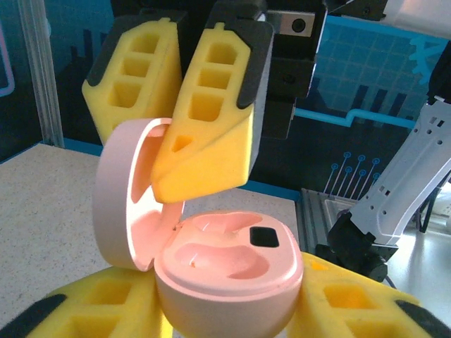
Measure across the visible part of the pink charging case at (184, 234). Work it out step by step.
Real span ≈ 6.1 cm
Edges: (101, 157), (284, 326)
Span in the image = √((284 − 101)² + (326 − 157)²) = 249 px
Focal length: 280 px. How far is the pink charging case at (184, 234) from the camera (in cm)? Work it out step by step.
Distance = focal length × real span ÷ span in the image = 280 × 6.1 ÷ 249 = 6.9 cm
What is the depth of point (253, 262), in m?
0.075
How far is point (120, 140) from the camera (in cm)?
6.1
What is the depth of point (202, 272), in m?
0.067
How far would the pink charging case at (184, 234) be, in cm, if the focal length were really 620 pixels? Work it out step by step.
Distance = focal length × real span ÷ span in the image = 620 × 6.1 ÷ 249 = 15.2 cm
